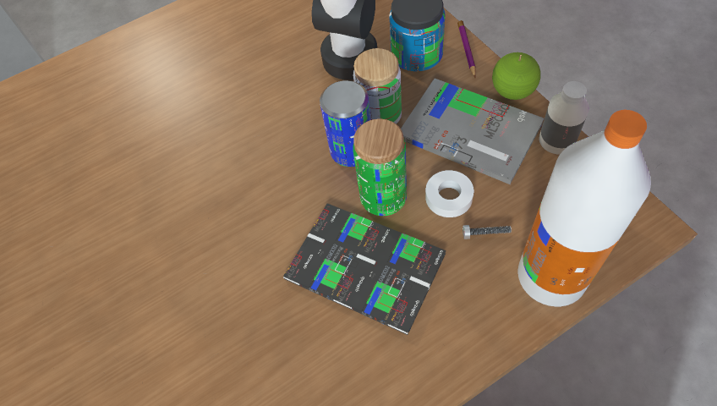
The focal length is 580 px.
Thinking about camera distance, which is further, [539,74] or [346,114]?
[539,74]

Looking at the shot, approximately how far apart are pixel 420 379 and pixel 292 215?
0.29 meters

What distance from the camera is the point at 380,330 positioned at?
735 millimetres

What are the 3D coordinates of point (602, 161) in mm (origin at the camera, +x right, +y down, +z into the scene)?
(215, -36, 512)

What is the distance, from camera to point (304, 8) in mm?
1057

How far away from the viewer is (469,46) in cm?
96.5

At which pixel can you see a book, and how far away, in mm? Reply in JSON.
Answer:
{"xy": [472, 130], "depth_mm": 871}

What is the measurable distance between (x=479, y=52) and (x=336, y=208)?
1.240ft

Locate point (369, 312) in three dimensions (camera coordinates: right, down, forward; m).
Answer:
(0.015, 0.139, 0.738)

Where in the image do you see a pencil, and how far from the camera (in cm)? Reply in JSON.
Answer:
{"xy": [467, 46], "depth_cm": 96.2}

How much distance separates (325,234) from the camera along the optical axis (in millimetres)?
802

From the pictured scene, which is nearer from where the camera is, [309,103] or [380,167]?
[380,167]

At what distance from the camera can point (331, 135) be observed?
0.81m

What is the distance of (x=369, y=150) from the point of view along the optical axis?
70.5cm

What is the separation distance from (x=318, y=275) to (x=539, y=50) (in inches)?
57.31

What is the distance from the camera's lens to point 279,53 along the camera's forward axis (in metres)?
1.00

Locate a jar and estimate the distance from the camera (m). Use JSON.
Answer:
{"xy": [380, 83], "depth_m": 0.807}

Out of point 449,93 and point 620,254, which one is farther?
point 449,93

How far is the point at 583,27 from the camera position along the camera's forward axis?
196.1 cm

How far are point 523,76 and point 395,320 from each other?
40.9 centimetres
